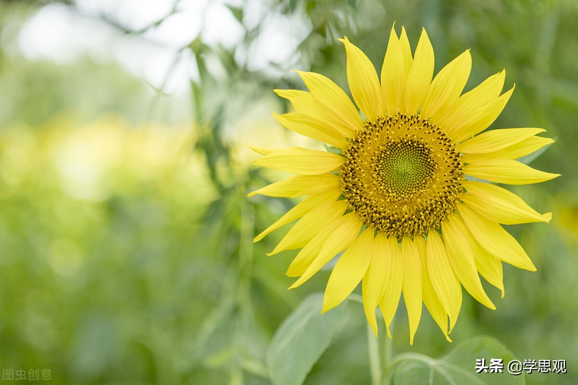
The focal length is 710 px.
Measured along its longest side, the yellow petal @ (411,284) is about 5.2cm.
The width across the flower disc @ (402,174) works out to 6.1cm.
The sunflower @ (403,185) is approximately 15.5cm in width.
